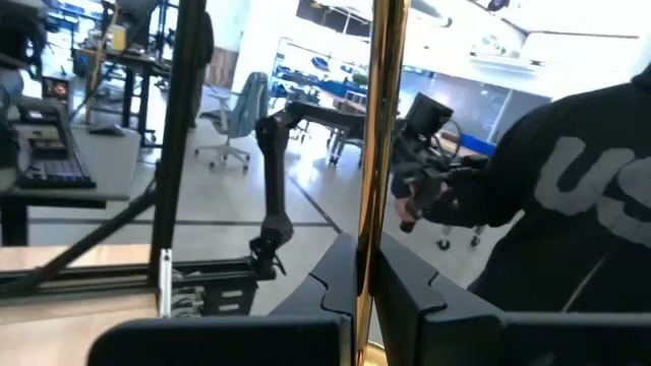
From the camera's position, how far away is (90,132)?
118.8cm

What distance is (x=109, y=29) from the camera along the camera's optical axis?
9.501 ft

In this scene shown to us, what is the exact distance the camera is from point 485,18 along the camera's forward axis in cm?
464.1

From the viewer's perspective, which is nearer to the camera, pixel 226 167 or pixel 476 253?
pixel 476 253

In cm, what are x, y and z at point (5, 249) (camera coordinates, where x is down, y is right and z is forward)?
(13.4, -68.1, 68.8)

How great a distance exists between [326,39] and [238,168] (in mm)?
2354

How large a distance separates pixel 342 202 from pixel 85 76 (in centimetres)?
293.2

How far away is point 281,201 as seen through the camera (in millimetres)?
797

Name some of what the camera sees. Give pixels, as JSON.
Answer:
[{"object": "clamped stem", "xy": [378, 153]}]

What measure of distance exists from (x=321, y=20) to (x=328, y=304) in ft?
17.274

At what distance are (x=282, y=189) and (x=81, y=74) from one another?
356.3cm

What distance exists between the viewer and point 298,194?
12.365ft

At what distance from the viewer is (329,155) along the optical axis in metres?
5.383

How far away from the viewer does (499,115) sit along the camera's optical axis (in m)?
4.624

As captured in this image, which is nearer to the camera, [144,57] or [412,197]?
[412,197]

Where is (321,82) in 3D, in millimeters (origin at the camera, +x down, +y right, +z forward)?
(-1534, -89, 4882)

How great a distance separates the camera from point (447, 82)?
190.80 inches
